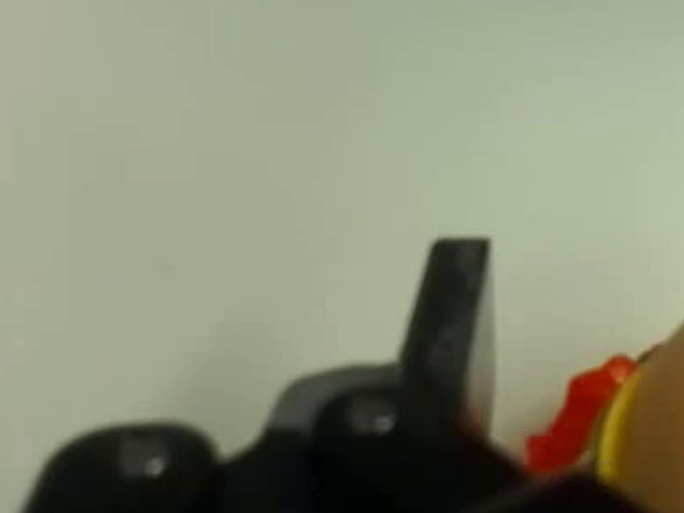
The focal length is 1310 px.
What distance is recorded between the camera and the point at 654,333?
21.6 cm

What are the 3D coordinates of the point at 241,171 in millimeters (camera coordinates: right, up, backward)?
(-16, 14, -220)

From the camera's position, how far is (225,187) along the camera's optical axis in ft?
0.714

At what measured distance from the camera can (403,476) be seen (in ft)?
0.361

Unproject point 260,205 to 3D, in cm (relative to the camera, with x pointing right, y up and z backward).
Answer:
(-1.3, 0.8, -21.7)

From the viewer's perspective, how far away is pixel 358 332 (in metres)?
0.209

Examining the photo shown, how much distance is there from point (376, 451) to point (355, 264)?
10.2 cm

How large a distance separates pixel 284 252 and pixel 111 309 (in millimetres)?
27

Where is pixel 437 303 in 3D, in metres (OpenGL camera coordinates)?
(0.010, -0.005, -0.138)

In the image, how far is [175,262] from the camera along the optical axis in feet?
0.689

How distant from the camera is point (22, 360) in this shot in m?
0.199

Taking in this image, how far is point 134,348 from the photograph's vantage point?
20.2cm

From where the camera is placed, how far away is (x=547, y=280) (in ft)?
0.716

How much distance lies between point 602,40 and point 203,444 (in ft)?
0.507

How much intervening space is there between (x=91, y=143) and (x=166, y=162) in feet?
0.039

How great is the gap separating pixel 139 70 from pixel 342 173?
0.038m

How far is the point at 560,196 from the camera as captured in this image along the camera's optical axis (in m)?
0.226

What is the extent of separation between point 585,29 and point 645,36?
13 millimetres
